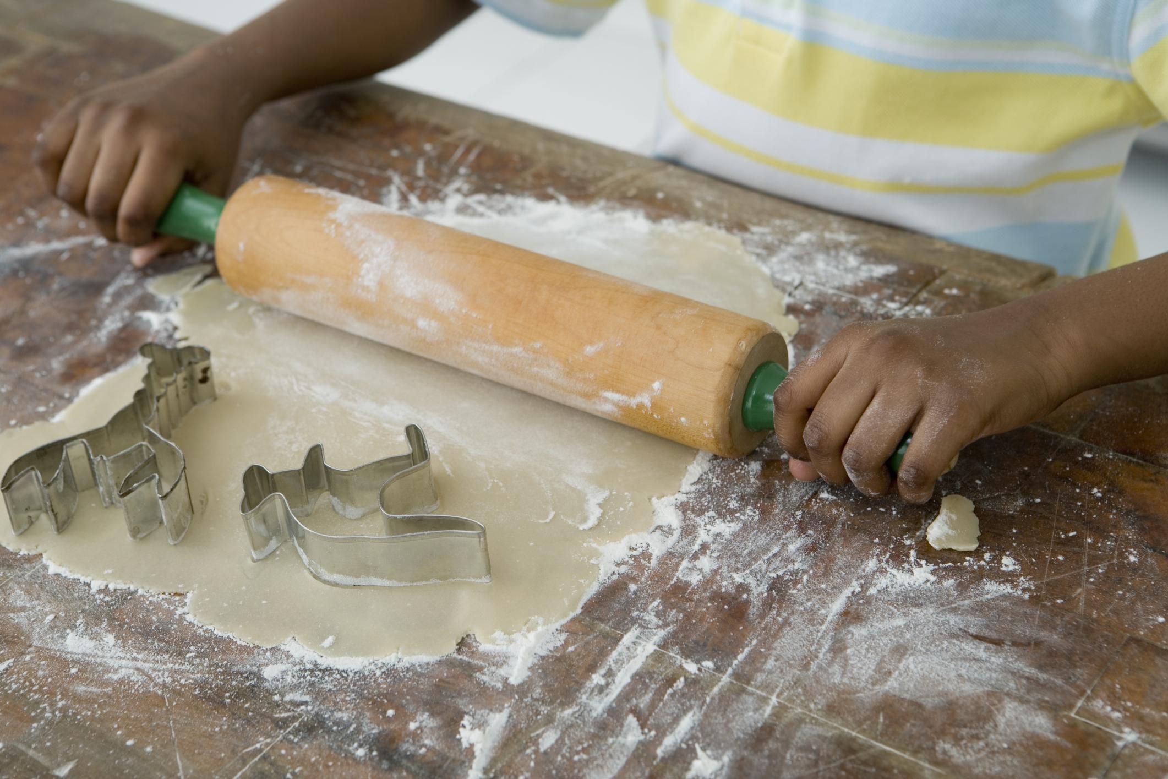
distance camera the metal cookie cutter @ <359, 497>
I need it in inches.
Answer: 25.7 inches
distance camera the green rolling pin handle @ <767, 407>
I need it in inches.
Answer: 25.4 inches
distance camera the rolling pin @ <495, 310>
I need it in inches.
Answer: 26.9 inches
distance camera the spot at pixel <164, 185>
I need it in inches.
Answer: 30.9 inches
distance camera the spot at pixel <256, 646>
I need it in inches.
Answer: 23.3 inches
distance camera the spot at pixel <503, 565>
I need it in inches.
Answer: 24.4 inches
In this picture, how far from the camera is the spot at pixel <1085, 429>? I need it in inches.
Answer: 26.1 inches
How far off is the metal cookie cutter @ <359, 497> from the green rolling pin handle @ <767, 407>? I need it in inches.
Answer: 6.8 inches
